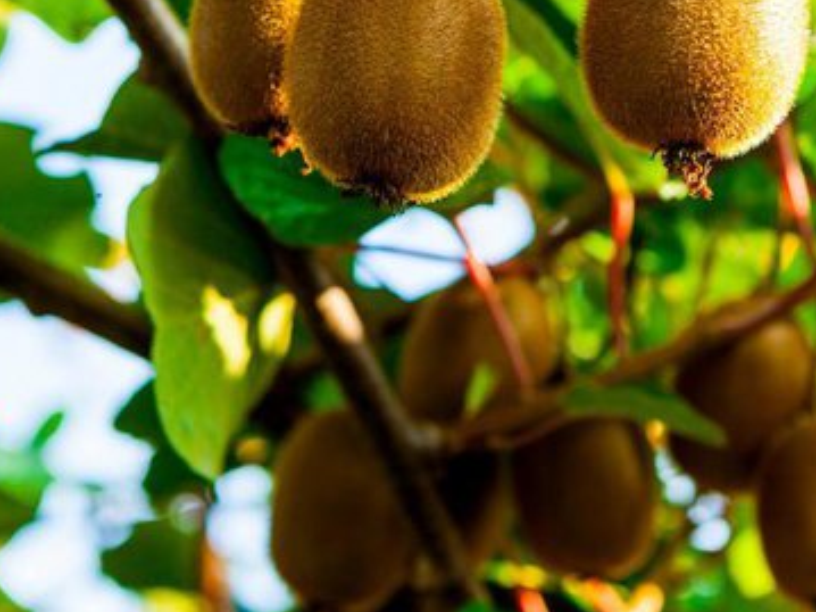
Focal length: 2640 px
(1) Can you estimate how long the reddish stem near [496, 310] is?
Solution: 0.055 m or so.
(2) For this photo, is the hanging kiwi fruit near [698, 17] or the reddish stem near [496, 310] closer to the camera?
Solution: That's the hanging kiwi fruit.
